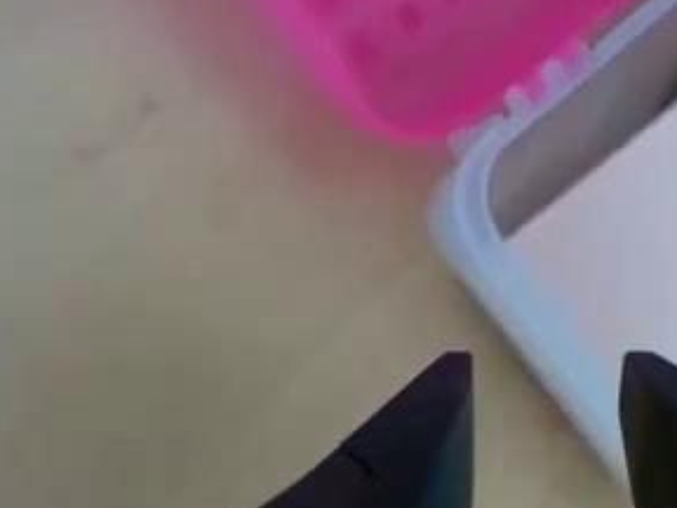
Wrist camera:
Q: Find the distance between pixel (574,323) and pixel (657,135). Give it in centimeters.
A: Just about 5.4 centimeters.
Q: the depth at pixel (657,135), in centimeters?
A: Estimated at 18.8 centimeters.
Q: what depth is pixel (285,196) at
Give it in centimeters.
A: Its depth is about 18.6 centimeters.
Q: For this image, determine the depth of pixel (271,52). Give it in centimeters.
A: Roughly 18.8 centimeters.
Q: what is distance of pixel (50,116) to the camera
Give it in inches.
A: About 6.7 inches from the camera.
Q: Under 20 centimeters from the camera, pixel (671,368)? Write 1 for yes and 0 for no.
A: 1
